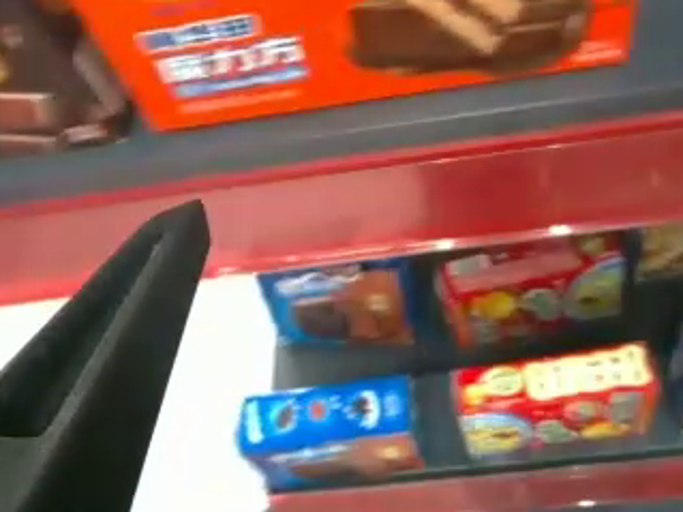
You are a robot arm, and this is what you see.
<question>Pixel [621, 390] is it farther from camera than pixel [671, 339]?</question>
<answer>No</answer>
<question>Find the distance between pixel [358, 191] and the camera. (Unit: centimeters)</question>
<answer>25.0 cm</answer>
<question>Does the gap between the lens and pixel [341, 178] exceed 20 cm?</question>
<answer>Yes</answer>
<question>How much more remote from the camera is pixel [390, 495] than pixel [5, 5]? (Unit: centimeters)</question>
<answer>36.7 cm</answer>
